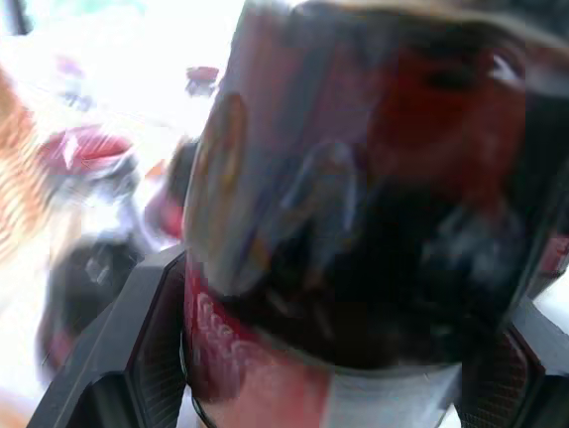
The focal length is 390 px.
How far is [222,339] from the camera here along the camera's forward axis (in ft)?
0.20

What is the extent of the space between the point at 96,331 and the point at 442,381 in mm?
57

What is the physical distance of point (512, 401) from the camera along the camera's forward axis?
0.06 meters

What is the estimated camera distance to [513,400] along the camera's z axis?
0.06 m

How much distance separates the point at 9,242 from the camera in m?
0.28

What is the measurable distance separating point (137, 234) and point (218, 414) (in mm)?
99

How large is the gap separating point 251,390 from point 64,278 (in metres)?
0.11

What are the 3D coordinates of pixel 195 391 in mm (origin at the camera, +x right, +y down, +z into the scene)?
(-17, 33, 71)

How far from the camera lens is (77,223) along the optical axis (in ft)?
0.42

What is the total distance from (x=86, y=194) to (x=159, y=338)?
0.08m

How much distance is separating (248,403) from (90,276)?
100mm

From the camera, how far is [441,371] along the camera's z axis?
0.06 meters

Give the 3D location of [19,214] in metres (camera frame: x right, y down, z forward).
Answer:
(-0.200, 0.000, 0.285)

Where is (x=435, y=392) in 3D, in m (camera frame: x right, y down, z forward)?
(0.025, 0.030, 0.064)

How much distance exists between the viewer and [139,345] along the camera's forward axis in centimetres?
5.9

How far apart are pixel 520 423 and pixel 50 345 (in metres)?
0.15

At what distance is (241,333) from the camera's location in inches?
2.32

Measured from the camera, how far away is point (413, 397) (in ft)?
0.20
